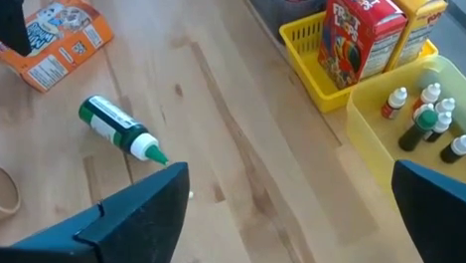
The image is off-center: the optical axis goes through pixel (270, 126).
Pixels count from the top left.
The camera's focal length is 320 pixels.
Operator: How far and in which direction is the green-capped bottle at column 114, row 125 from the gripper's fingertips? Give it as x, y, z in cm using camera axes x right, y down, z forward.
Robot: [-17.5, -1.7, 23.6]
